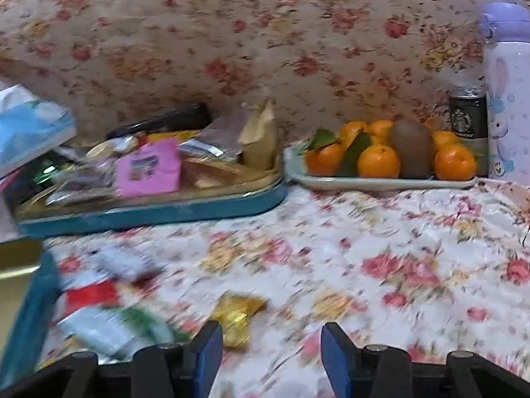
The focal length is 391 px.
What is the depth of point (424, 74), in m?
0.402
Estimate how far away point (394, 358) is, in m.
0.089
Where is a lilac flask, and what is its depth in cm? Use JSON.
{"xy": [515, 96], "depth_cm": 30.5}
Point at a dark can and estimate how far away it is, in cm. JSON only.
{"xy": [468, 111], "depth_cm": 37.3}
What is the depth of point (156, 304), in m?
0.261
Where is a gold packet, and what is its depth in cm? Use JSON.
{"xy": [235, 310], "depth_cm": 22.7}
